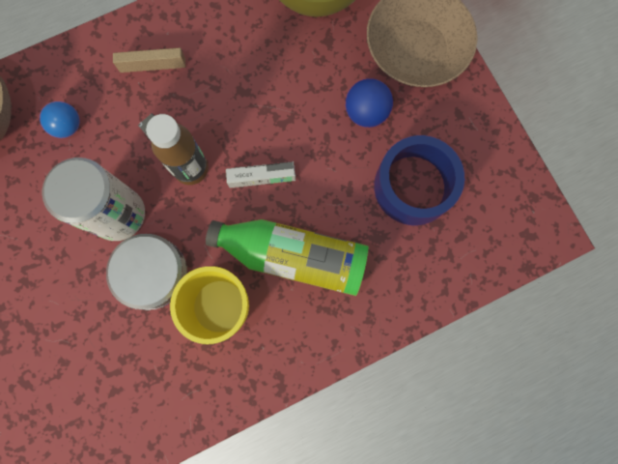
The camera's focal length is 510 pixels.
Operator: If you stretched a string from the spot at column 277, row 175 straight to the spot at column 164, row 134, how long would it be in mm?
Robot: 150mm
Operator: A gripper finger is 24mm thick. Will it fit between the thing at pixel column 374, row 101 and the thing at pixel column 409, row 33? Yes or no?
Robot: No
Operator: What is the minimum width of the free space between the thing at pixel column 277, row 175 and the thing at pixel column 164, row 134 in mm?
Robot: 26mm
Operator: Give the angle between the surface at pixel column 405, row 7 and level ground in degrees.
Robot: 45°
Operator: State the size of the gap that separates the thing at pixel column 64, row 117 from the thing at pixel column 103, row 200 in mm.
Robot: 77mm
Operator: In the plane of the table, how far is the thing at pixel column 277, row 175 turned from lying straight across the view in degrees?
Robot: 7°
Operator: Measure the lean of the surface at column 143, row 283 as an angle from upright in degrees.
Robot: 90°
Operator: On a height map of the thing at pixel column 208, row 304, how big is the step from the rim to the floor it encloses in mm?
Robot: 70mm
